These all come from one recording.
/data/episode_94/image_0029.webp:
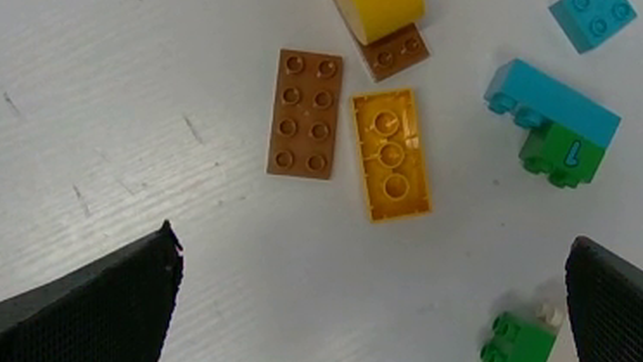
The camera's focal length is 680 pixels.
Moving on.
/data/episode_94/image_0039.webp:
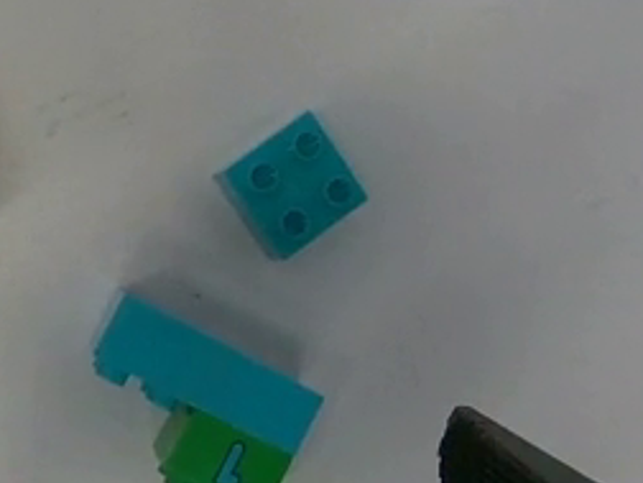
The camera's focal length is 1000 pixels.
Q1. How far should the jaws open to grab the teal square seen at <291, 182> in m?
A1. about 0.034 m

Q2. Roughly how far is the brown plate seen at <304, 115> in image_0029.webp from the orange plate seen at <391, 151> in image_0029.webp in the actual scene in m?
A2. about 0.047 m

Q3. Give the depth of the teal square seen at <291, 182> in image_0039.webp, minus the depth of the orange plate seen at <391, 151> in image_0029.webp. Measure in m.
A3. -0.057 m

